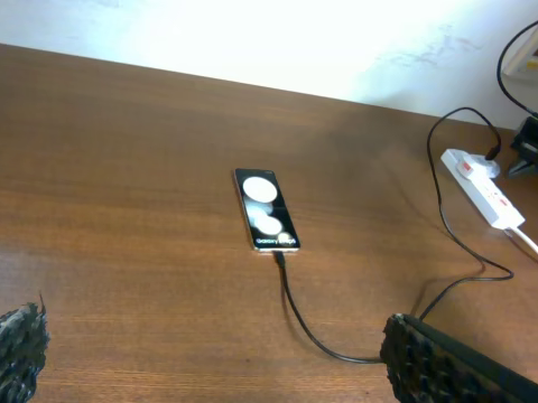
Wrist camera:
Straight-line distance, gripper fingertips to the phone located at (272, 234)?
17in

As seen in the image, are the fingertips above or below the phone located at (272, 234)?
below

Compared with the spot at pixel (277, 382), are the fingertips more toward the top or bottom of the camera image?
top

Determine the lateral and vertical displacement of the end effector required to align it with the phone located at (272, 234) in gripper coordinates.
3in right, 8in down

